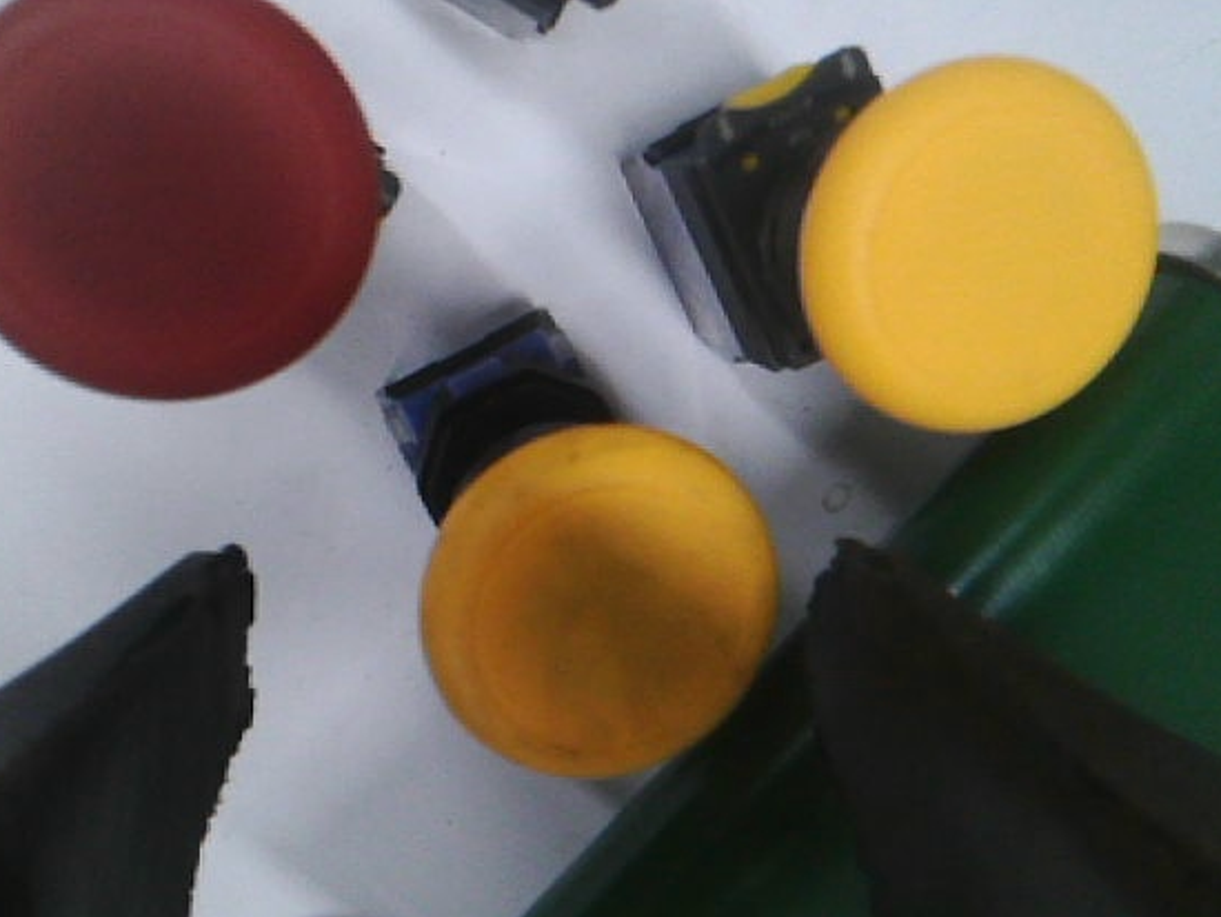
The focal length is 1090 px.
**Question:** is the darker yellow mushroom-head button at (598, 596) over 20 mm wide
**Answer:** yep

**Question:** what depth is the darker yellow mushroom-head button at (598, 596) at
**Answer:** approximately 11.2 cm

